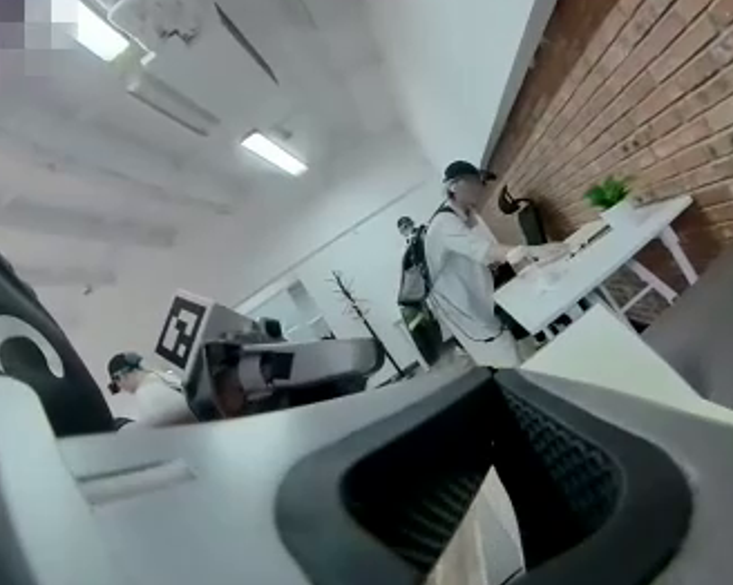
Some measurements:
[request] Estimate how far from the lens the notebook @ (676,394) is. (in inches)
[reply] 8.6 in.
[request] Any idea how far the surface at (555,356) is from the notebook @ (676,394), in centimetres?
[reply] 12.6 cm.
